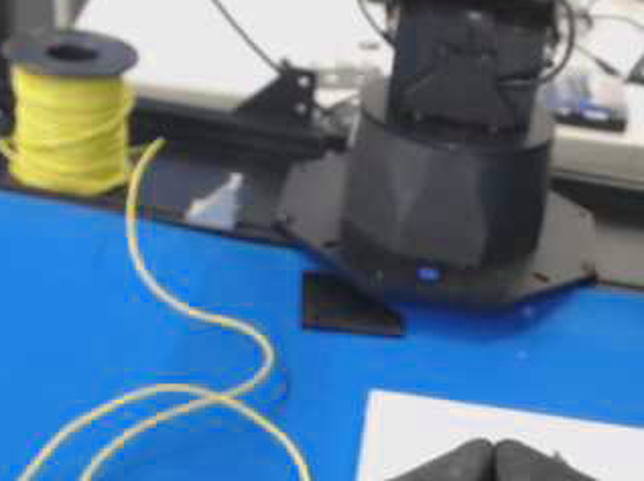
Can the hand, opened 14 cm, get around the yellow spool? Yep
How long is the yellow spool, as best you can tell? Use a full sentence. The span of the yellow spool along its longest direction is 10.2 cm.
